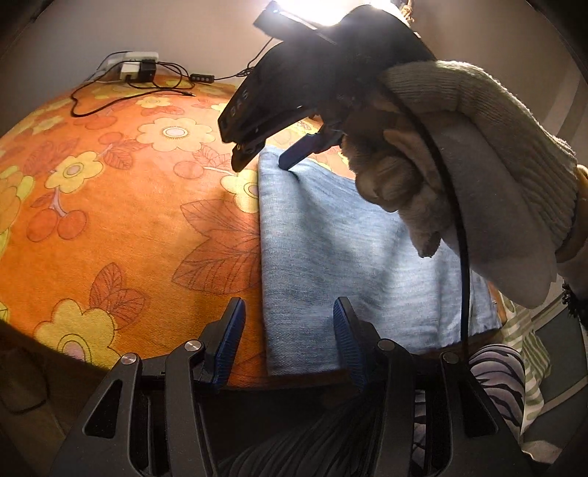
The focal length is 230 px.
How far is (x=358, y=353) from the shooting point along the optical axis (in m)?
0.07

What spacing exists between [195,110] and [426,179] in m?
0.37

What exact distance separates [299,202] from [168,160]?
0.14m

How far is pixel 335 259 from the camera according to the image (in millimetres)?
166

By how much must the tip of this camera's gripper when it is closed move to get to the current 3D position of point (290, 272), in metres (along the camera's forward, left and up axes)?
(0.009, 0.000, 0.016)

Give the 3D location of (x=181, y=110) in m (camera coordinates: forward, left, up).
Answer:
(0.283, 0.176, 0.213)

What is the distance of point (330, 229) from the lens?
0.630 ft

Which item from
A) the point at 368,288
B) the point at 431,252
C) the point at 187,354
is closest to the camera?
the point at 187,354

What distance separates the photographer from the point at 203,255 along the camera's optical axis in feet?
0.47

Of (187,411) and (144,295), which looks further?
(144,295)

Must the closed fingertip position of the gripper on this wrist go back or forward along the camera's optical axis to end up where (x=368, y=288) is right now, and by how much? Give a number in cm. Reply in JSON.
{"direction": "forward", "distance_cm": 2.9}

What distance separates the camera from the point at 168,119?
252 millimetres

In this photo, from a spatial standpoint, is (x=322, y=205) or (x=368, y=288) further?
(x=322, y=205)

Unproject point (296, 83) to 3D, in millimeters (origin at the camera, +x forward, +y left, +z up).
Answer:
(89, -3, 78)

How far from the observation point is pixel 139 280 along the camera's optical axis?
111 millimetres

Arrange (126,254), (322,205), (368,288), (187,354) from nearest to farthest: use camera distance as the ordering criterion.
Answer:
(187,354) → (126,254) → (368,288) → (322,205)

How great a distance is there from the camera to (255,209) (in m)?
0.19

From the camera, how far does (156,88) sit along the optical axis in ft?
1.05

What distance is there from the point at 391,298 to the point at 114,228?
220 millimetres

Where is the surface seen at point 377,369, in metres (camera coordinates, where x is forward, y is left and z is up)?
(0.065, -0.030, -0.044)

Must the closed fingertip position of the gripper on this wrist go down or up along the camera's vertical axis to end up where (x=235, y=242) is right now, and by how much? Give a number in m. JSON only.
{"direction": "up", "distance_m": 0.035}

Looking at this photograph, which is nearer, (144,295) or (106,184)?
(144,295)

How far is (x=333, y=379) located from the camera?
0.12 m

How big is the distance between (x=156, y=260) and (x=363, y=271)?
15.2cm

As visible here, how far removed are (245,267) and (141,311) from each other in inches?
2.96

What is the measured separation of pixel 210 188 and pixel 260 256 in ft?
0.28

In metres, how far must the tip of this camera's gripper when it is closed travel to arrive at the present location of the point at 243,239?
0.06
